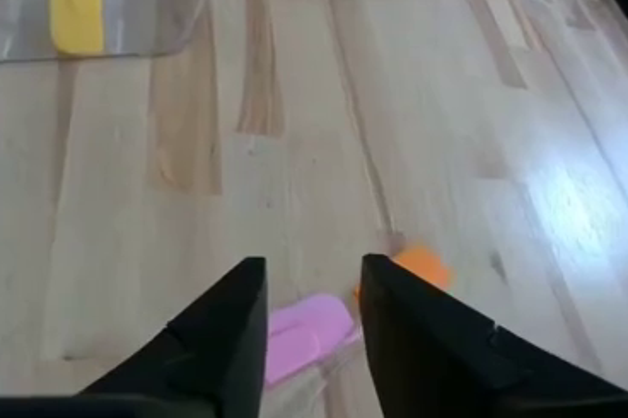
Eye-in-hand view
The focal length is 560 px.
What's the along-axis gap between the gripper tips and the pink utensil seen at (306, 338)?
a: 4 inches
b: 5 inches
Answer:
b
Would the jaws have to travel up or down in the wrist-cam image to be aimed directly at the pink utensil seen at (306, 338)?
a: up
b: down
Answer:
b
